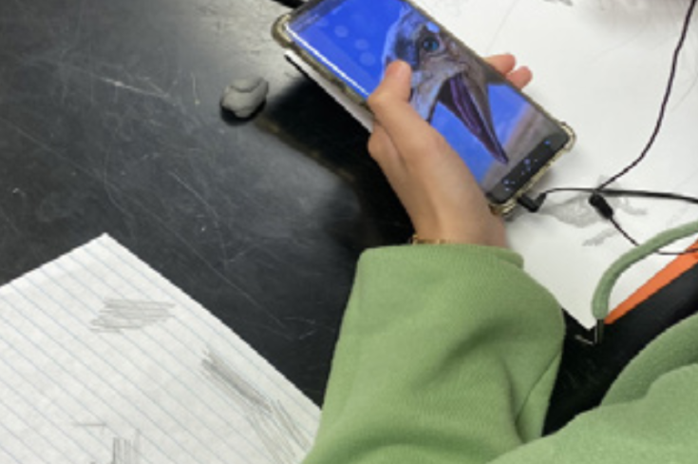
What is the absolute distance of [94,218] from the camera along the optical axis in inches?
24.9

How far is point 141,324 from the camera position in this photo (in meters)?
0.60

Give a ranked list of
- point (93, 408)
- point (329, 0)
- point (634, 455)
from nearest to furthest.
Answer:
point (634, 455) < point (93, 408) < point (329, 0)

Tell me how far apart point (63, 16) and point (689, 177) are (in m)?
0.46

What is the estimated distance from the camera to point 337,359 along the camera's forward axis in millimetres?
574

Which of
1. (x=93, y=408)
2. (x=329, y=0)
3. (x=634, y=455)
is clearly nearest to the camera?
(x=634, y=455)

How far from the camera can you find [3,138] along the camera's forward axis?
2.16 ft

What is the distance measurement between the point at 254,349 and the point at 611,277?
0.72ft

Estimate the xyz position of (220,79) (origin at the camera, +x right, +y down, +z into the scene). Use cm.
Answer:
(-9, -11, 69)

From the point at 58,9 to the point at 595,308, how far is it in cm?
44

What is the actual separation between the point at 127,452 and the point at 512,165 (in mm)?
300

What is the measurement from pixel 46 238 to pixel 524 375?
1.02ft

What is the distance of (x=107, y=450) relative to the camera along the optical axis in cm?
56

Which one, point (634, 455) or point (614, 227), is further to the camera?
point (614, 227)

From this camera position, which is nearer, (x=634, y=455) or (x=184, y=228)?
(x=634, y=455)

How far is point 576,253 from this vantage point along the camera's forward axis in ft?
2.06

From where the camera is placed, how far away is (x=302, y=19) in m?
0.67

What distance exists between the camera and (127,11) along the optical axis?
2.34 ft

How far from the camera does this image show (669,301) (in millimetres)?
616

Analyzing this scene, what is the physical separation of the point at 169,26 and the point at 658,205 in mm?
373

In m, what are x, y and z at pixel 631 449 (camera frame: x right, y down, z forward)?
(0.11, 0.08, 0.37)

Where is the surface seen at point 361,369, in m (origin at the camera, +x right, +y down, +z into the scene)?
(0.01, 0.08, 0.56)

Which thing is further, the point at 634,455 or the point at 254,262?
the point at 254,262
